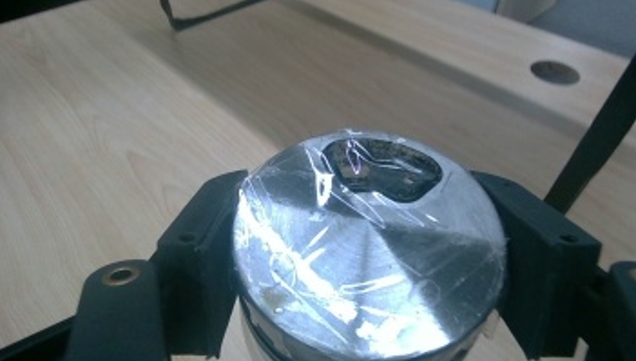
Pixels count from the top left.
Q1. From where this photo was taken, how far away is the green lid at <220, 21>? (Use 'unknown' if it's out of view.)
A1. unknown

